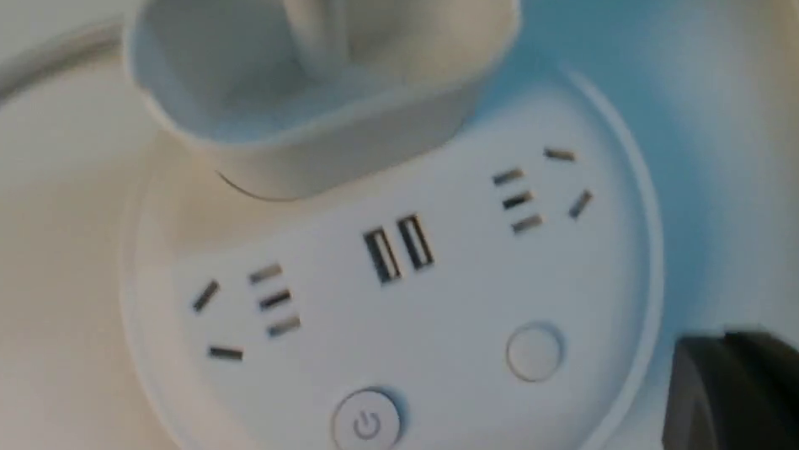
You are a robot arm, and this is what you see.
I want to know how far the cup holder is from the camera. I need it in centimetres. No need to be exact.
About 20 centimeters from the camera.
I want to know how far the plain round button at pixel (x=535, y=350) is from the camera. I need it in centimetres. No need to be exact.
About 19 centimeters from the camera.
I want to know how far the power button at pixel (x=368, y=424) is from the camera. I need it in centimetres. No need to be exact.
About 19 centimeters from the camera.
